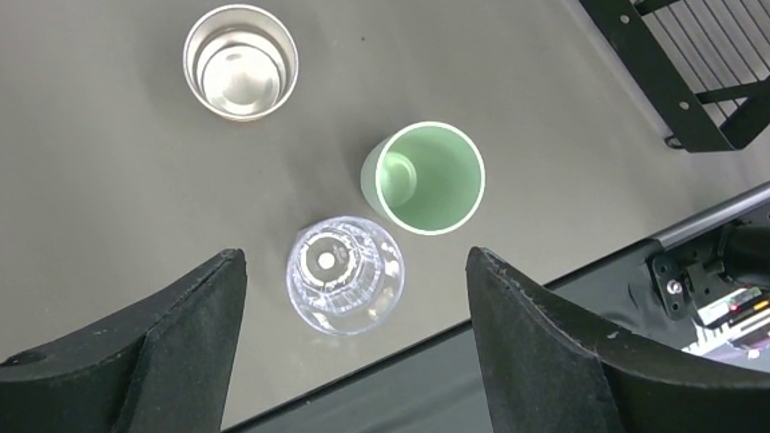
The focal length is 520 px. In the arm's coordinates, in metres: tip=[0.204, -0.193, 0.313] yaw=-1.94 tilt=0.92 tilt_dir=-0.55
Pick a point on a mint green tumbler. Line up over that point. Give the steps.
Mint green tumbler: at (423, 175)
Spot straight below the gripper: (279, 225)
Gap right in the picture ≈ 0.124 m
Gap up in the picture ≈ 0.042 m
Picture right, in the arm's axes = (cos(yaw), sin(yaw)) = (cos(-1.94), sin(-1.94)) = (-0.361, -0.933)
Picture up, in the arm's axes = (-sin(yaw), cos(yaw)) = (0.933, -0.361)
Move = gap right × picture right + gap up × picture up = 0.124 × (-0.361, -0.933) + 0.042 × (0.933, -0.361) = (-0.006, -0.131) m
New position = tip + move = (0.204, -0.193) + (-0.006, -0.131) = (0.198, -0.324) m
Distance to move = √((-0.006)² + (-0.131)²) = 0.131 m
Lined up to begin with (within 0.02 m)? 0.131 ≥ 0.02, so no
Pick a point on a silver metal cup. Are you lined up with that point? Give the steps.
Silver metal cup: at (239, 48)
Spot straight below the gripper: (279, 225)
Gap right in the picture ≈ -0.032 m
Gap up in the picture ≈ 0.141 m
Picture right, in the arm's axes = (cos(yaw), sin(yaw)) = (cos(-1.94), sin(-1.94)) = (-0.361, -0.933)
Picture up, in the arm's axes = (-sin(yaw), cos(yaw)) = (0.933, -0.361)
Move = gap right × picture right + gap up × picture up = -0.032 × (-0.361, -0.933) + 0.141 × (0.933, -0.361) = (0.143, -0.021) m
New position = tip + move = (0.204, -0.193) + (0.143, -0.021) = (0.347, -0.214) m
Distance to move = √(0.143² + (-0.021)²) = 0.145 m
Lined up (within 0.02 m)? 0.145 ≥ 0.02, so no
